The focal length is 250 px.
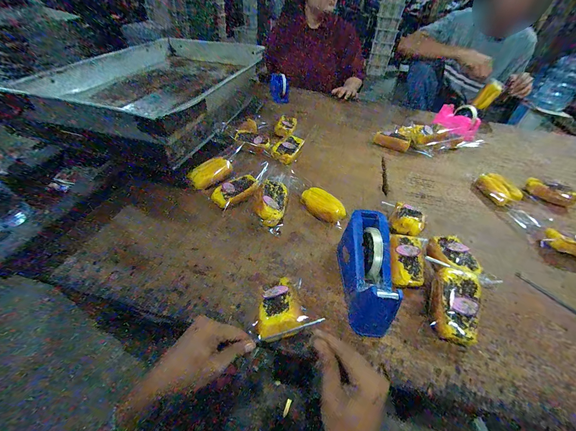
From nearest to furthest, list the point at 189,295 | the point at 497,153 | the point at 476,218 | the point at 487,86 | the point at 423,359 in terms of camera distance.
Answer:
1. the point at 423,359
2. the point at 189,295
3. the point at 476,218
4. the point at 497,153
5. the point at 487,86

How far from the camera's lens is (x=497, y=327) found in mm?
439

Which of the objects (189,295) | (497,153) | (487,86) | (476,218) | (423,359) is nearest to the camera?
(423,359)

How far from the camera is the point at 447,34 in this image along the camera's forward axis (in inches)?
43.96

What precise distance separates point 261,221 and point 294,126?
1.603 ft

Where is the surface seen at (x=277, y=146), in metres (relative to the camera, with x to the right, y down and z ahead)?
(-0.032, -0.211, 0.770)

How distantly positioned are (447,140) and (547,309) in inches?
24.96

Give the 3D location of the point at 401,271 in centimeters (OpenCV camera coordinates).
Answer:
(21.5, 10.7, 47.5)

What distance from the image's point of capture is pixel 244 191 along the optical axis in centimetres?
60.9

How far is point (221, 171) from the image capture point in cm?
67.7

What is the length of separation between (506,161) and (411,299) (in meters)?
0.787

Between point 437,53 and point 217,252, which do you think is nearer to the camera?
point 217,252

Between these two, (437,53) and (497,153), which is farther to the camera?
(437,53)

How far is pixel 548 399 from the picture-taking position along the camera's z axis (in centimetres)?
36.2

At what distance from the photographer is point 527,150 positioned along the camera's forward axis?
3.287 feet

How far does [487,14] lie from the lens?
1.052 m

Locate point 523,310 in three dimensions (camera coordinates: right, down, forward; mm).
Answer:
(437, 176, 467)

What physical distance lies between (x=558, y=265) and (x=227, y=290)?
697 mm

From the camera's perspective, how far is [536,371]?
39.2cm

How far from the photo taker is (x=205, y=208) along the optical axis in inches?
22.70

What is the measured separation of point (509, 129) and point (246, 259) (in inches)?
52.10

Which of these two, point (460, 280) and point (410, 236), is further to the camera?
point (410, 236)

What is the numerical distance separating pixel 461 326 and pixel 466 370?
0.207 feet
